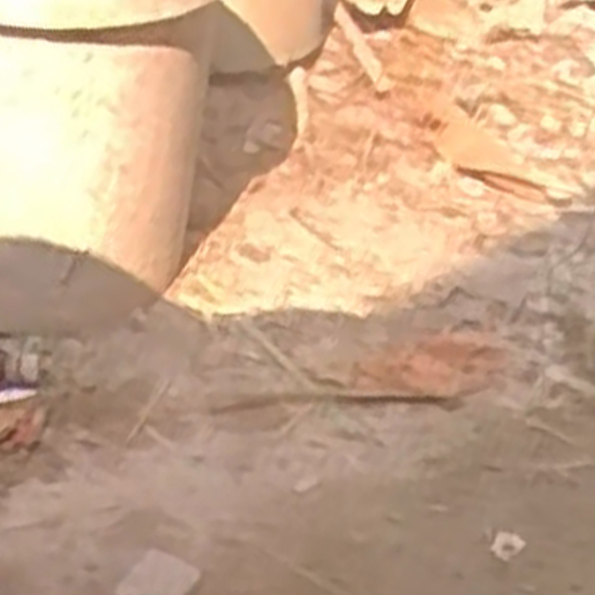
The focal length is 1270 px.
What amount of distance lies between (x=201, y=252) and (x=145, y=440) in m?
0.267

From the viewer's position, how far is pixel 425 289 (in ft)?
3.637

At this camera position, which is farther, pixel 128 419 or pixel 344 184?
pixel 344 184

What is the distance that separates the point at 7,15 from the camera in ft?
2.693

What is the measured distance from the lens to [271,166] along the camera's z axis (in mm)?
1320

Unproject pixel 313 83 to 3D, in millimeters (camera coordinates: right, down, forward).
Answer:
(17, -237, 1445)

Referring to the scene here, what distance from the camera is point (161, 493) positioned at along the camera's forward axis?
2.790 feet

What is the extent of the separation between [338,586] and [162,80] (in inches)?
14.61

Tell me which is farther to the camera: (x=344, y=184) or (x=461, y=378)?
(x=344, y=184)

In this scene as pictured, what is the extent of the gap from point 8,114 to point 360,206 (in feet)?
1.455

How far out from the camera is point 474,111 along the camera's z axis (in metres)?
1.474

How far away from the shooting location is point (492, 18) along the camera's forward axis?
168.3 cm

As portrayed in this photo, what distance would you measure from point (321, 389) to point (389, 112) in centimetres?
53.7

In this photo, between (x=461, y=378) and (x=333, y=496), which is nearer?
(x=333, y=496)

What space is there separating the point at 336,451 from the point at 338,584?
0.152 m

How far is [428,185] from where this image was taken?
1.294 metres

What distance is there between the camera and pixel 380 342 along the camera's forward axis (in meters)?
1.035

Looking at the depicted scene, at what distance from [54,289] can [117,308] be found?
0.064m

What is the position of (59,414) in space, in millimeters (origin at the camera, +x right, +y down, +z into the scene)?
(-176, 86, 927)

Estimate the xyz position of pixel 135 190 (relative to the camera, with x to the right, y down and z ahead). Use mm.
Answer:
(-120, -78, 944)

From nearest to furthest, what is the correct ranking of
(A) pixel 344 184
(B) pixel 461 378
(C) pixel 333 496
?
(C) pixel 333 496
(B) pixel 461 378
(A) pixel 344 184

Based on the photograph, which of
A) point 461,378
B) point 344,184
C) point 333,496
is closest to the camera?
point 333,496

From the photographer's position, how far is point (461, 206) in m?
1.238
